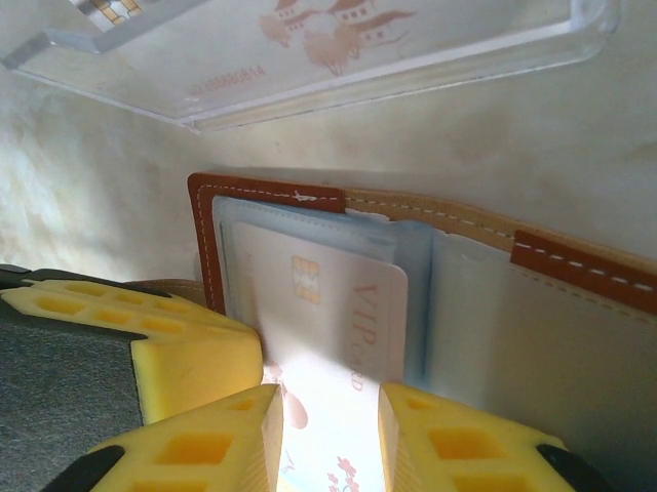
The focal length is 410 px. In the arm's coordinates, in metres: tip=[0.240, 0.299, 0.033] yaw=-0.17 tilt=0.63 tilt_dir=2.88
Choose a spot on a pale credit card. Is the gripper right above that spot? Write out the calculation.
Pale credit card: at (324, 306)
Going straight down, the gripper lands at: (351, 382)
Error right in the image ≈ -0.008 m
Error up in the image ≈ 0.018 m
Image right, in the arm's axes = (cos(yaw), sin(yaw)) = (cos(-0.17), sin(-0.17)) = (0.986, -0.169)
Image up, in the arm's axes = (-sin(yaw), cos(yaw)) = (0.169, 0.986)
Move = error right · image right + error up · image up = -0.008 · (0.986, -0.169) + 0.018 · (0.169, 0.986) = (-0.005, 0.019) m
New position = tip + move = (0.240, 0.299) + (-0.005, 0.019) = (0.235, 0.318) m
Distance to move = √((-0.005)² + 0.019²) = 0.01965 m
Lined up (within 0.02 m)? 0.01965 < 0.02, so yes
